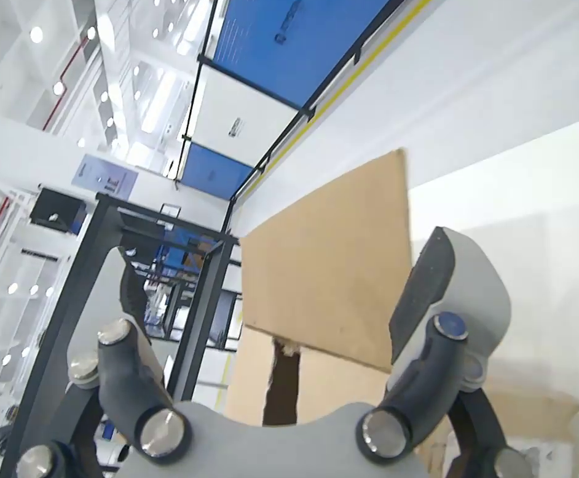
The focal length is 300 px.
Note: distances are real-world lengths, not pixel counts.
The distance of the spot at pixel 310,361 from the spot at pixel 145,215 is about 609 millimetres.
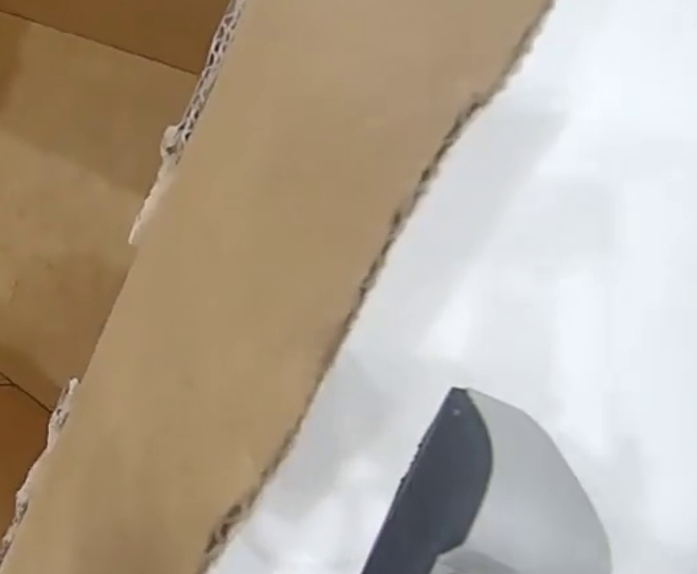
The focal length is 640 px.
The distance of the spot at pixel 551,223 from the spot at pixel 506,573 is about 251 millimetres.
